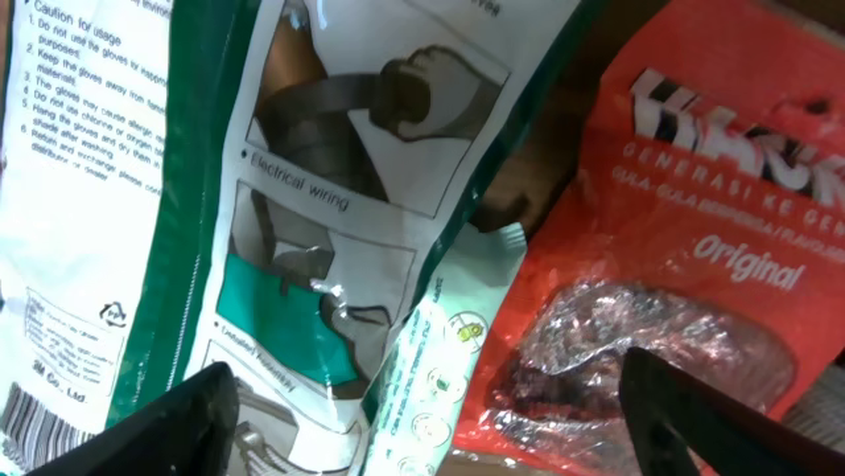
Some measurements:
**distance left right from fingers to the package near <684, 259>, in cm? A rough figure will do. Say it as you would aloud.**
seven centimetres to the right

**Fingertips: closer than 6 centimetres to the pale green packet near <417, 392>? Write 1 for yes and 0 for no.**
1

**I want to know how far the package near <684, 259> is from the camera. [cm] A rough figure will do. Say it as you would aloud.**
eleven centimetres

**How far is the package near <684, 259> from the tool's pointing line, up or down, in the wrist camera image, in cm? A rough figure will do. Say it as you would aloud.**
two centimetres up

